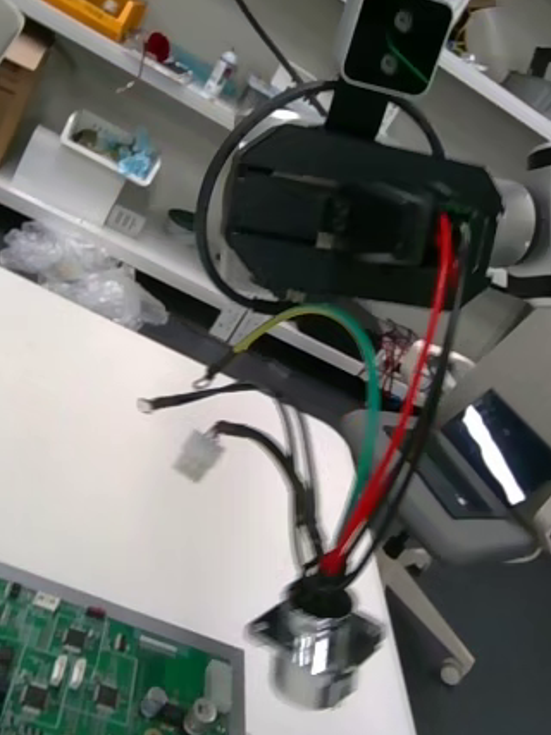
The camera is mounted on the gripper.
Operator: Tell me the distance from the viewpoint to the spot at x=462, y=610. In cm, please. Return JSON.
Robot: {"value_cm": 217.9}
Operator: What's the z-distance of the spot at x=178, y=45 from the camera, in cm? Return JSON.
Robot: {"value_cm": 264.1}
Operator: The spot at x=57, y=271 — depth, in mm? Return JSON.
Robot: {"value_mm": 2483}
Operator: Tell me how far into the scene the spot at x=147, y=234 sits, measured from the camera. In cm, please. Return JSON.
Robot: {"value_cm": 281.8}
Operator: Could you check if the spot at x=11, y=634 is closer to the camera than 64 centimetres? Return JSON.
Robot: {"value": true}
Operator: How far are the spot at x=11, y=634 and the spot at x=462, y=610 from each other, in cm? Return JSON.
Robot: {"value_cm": 207.6}
